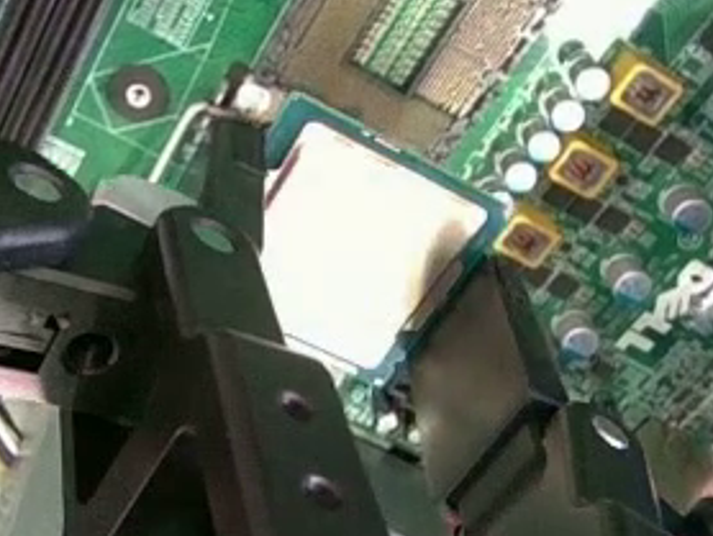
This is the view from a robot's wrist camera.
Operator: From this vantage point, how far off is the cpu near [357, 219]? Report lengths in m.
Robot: Roughly 0.149 m
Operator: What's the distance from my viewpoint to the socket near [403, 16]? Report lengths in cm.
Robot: Roughly 19.1 cm
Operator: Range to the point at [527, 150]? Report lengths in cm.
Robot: Roughly 20.1 cm
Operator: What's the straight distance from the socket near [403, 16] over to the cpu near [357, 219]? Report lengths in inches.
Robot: Roughly 2.3 in
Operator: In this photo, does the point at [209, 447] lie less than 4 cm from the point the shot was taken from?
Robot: No
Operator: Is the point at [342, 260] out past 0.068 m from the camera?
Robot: Yes
